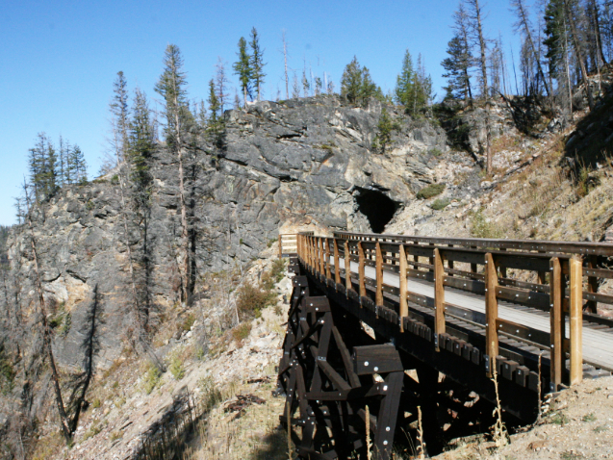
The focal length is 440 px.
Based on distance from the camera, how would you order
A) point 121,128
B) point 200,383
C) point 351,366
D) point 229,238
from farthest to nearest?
point 121,128
point 229,238
point 200,383
point 351,366

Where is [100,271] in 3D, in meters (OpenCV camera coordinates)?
(-15.77, 3.21, 34.56)

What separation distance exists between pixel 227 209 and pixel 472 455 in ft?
99.5

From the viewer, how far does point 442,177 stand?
33678 millimetres

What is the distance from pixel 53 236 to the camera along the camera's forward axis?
3615 centimetres

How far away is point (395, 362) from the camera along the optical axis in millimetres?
5715

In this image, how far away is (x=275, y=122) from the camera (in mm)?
34528

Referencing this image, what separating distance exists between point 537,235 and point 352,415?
8613 mm

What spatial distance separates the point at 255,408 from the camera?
12.8m

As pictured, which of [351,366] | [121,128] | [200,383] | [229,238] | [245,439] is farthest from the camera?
[121,128]

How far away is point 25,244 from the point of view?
36326 mm

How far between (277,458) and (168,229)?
26.5 meters

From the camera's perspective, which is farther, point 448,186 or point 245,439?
point 448,186

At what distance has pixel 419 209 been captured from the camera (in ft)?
99.5

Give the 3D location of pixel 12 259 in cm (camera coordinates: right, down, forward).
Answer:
(-2720, 271, 4219)

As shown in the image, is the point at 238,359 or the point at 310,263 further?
the point at 238,359

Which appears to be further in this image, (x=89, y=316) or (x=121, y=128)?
(x=121, y=128)

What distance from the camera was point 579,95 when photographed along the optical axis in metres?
33.6

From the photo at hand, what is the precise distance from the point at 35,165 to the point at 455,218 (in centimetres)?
4317

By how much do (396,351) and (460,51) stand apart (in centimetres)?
3886

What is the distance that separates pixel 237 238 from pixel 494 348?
29.4 meters

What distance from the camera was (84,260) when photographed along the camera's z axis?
3491 centimetres

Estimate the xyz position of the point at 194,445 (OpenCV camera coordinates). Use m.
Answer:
(-2.97, 5.76, 11.93)
